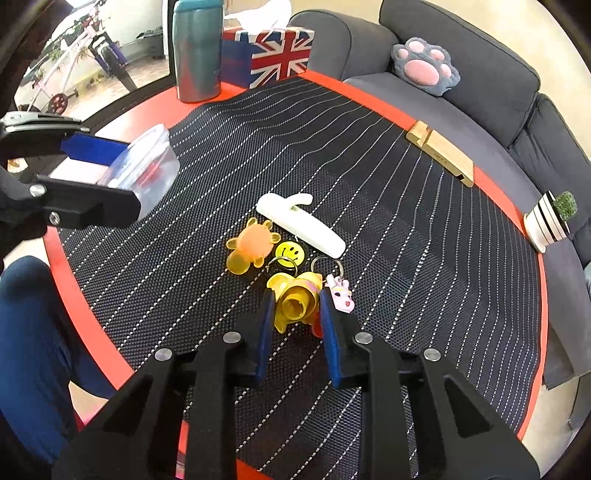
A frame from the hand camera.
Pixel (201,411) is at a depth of 43 millimetres.
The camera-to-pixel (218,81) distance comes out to 253 millimetres.
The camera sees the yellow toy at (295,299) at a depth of 117 millimetres.
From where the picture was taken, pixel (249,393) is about 112 millimetres away.
